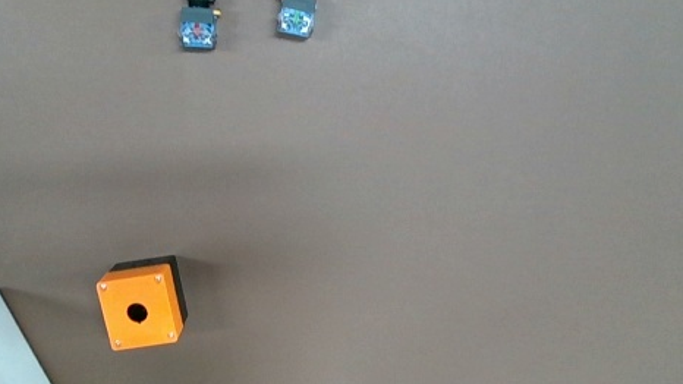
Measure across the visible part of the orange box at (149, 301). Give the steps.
Actual span ≈ 8.7 cm
Edges: (101, 310), (184, 296)
Span in the image = √((184 - 101)² + (310 - 296)²) = 84 px
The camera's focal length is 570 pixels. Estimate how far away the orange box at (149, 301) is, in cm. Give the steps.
Distance from the camera = focal length × actual span / span in the image = 570 × 8.7 / 84 = 59.0 cm
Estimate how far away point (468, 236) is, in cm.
64.1
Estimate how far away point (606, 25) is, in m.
0.589
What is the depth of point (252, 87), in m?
0.604
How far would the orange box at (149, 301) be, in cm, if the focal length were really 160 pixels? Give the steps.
Distance from the camera = focal length × actual span / span in the image = 160 × 8.7 / 84 = 16.6 cm
